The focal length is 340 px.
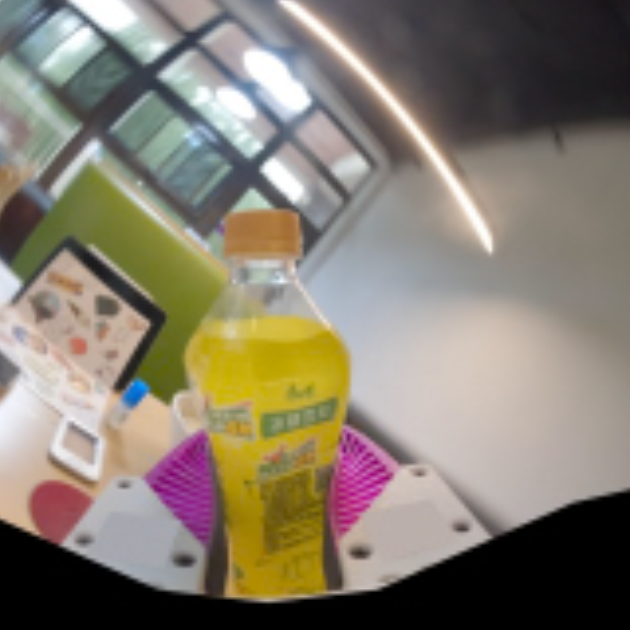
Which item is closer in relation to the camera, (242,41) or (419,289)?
(419,289)

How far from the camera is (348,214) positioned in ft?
8.98

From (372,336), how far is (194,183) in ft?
5.99

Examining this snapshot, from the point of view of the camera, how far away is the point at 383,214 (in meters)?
2.33

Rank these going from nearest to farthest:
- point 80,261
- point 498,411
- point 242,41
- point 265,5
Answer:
point 80,261 < point 498,411 < point 265,5 < point 242,41

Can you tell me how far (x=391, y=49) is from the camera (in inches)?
68.11

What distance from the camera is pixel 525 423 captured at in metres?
0.88

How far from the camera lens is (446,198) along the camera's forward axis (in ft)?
6.23

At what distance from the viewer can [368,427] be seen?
1317mm

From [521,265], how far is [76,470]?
150.3 cm

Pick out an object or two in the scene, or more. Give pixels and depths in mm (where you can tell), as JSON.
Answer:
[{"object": "printed card", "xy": [80, 324], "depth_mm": 473}, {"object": "bottle", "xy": [281, 403]}]

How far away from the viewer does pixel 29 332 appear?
15.28 inches

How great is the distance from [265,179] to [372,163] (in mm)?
976

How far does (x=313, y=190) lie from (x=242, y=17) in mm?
1714

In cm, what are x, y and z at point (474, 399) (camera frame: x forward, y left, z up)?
(107.3, -55.7, -29.6)

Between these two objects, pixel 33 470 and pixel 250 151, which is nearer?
pixel 33 470

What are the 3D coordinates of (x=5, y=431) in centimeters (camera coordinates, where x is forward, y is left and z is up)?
(21.2, 28.9, -12.3)

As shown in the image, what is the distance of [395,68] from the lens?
73.92 inches
